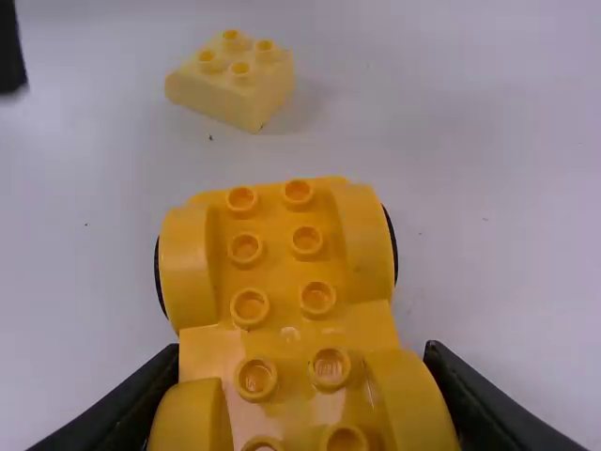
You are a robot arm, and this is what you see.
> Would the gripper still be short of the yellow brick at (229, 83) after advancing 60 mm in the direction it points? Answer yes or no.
yes
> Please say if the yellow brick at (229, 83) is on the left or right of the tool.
left
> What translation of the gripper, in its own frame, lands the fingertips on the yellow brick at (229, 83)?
left 29 mm, then up 62 mm, then forward 85 mm
